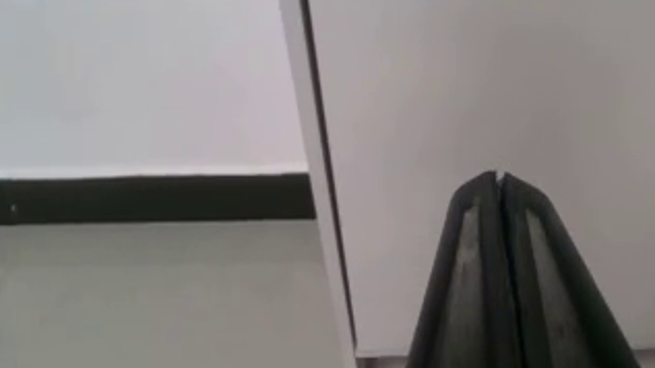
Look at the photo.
Guess how far pixel <637, 92> is from the lens. Answer in cm. Format: JSON
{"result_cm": 28.6}
Which of pixel <209, 311> and pixel <476, 36> is at the front, depth-wise? Format: JSON
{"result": "pixel <476, 36>"}
What's the range from the camera to pixel <587, 236>? Answer in cm. Format: JSON
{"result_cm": 35.9}
Could you estimate how far pixel <69, 346> is from the camera? Answer in cm. Format: JSON
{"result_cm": 63.5}
Give me the depth of pixel <238, 282>. Answer in cm. Format: JSON
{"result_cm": 65.6}
How far away does pixel <23, 244> sit from the point where this was shot? Answer in cm. Format: JSON
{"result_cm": 71.3}
I'm wondering how far pixel <587, 236> is from pixel <238, 282>. Answer in cm. Format: JSON
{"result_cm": 38.0}
